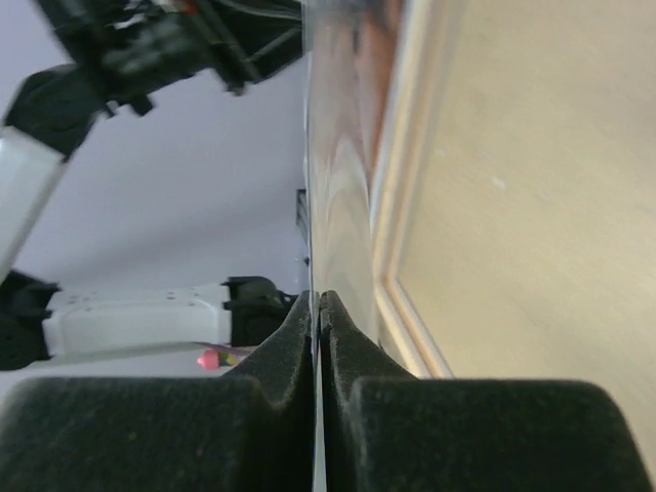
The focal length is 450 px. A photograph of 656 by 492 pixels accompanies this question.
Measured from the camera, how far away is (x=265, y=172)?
0.78 m

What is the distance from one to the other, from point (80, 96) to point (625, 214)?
1.300 ft

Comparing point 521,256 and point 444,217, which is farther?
point 444,217

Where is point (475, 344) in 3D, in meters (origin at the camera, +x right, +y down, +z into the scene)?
(0.096, 0.065, 0.290)

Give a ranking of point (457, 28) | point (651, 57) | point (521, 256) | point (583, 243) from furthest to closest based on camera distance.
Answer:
point (457, 28), point (521, 256), point (583, 243), point (651, 57)

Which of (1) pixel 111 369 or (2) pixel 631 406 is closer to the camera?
(2) pixel 631 406

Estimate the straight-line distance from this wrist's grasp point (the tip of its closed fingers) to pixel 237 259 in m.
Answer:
0.72

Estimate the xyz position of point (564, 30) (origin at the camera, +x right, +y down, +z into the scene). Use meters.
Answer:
(0.105, -0.096, 0.199)

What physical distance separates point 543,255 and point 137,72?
0.34 meters

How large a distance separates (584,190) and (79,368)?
0.92m

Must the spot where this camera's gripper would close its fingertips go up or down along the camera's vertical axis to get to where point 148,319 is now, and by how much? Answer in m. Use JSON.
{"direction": "down", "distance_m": 0.064}

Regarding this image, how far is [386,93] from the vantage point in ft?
1.27

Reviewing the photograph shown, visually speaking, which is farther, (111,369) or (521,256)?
(111,369)

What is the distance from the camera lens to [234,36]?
0.35 meters

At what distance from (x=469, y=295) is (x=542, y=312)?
6.7cm

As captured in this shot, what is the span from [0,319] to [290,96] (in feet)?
1.64

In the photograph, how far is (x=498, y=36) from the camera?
24.1 centimetres

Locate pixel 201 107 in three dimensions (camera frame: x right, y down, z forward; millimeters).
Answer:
(-198, -216, 694)

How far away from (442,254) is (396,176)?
0.294ft

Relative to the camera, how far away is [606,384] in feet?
0.63

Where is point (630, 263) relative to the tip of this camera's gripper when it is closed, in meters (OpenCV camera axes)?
(0.123, -0.011, 0.027)

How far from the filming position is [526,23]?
0.724ft

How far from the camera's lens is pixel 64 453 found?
31 mm

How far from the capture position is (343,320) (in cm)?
11.1

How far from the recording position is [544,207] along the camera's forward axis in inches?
8.65

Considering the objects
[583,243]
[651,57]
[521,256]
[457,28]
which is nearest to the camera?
[651,57]

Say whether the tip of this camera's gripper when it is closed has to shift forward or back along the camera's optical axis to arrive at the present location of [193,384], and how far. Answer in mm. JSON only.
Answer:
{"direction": "back", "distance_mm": 115}
